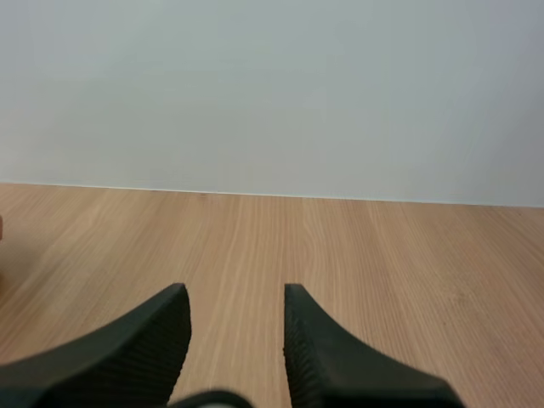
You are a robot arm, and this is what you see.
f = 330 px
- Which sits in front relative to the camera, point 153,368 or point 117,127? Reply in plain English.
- Should be point 153,368.
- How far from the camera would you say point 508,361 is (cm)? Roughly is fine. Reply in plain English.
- 25 cm.
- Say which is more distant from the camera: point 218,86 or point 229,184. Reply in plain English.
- Point 229,184 is the farther one.
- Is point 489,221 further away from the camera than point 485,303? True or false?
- True.
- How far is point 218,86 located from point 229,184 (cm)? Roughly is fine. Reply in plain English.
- Somewhere around 13 cm.
